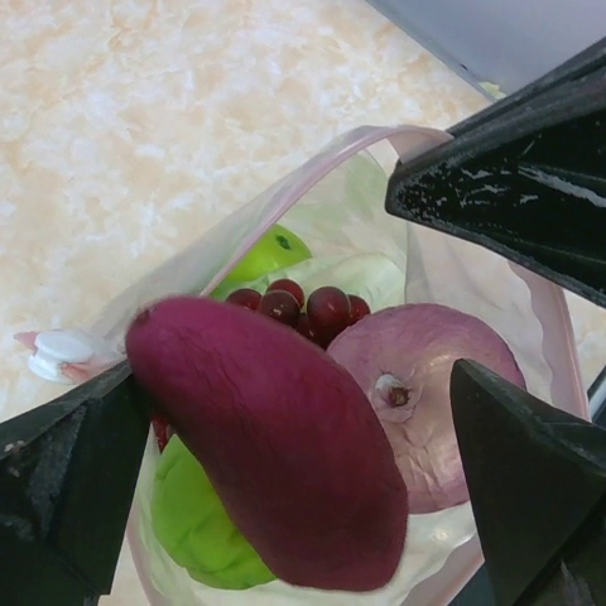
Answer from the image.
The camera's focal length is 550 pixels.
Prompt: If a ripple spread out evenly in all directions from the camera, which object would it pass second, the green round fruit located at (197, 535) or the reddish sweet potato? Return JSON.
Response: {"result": "the green round fruit"}

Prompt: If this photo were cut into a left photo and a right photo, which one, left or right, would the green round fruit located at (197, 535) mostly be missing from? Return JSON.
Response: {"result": "right"}

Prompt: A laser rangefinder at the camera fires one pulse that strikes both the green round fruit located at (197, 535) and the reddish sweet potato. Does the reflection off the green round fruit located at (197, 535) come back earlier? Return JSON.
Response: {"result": "no"}

